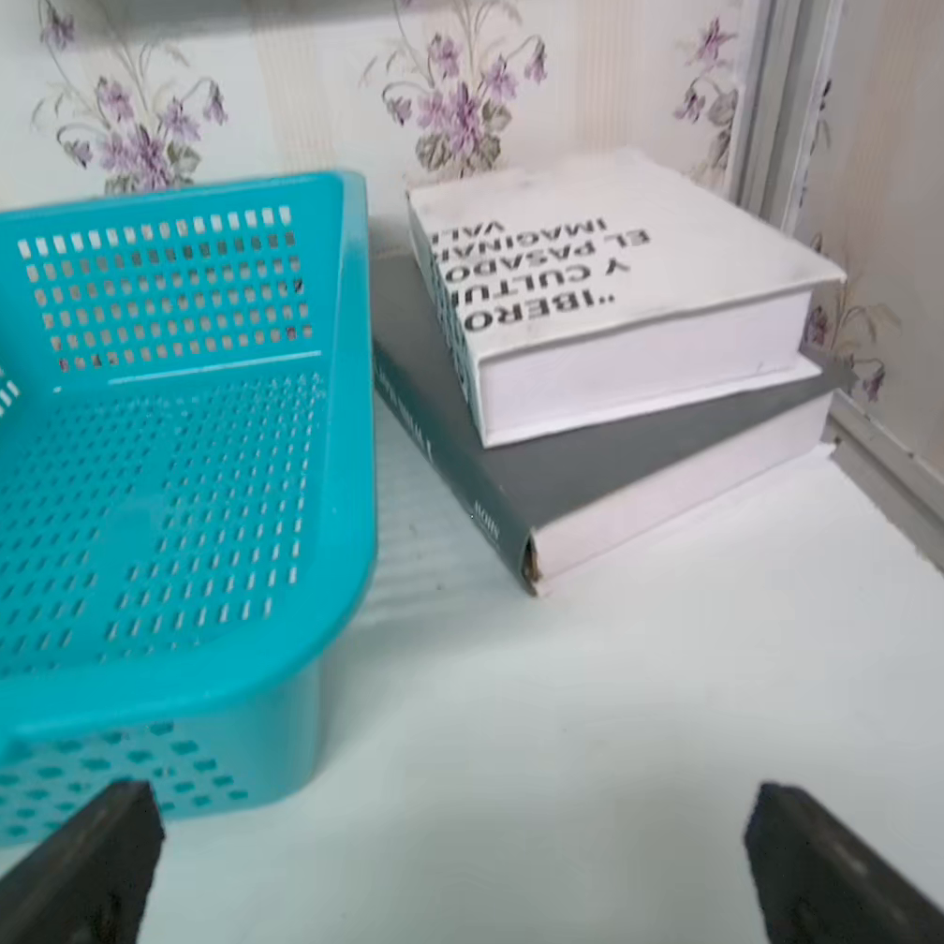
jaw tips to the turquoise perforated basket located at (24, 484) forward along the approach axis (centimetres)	23
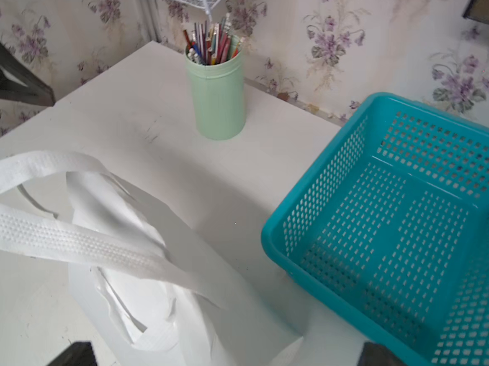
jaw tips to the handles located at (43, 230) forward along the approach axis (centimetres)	7
